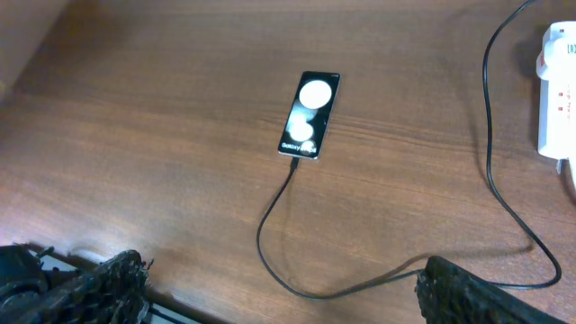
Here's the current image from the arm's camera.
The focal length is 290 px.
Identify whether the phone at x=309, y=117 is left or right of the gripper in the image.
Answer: right
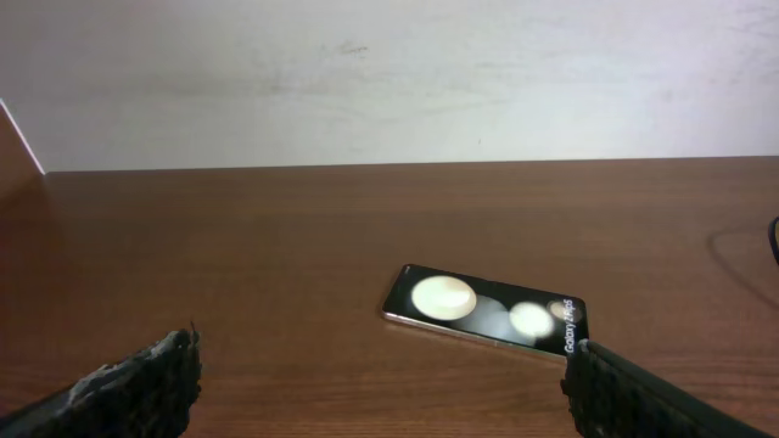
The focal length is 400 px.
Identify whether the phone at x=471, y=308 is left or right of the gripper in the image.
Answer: right
